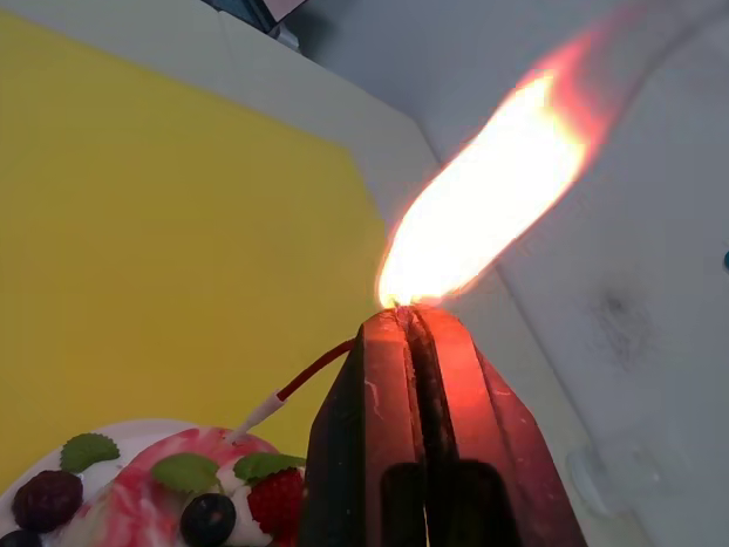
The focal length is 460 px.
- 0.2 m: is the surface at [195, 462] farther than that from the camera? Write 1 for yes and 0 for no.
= 0
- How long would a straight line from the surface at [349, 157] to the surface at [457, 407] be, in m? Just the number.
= 0.463
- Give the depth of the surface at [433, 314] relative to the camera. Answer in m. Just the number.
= 0.086
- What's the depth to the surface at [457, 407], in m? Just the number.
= 0.065
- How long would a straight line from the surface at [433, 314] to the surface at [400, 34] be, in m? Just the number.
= 0.917
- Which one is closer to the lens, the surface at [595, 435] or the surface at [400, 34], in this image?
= surface at [595, 435]
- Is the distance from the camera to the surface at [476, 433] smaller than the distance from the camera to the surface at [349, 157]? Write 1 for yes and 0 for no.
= 1
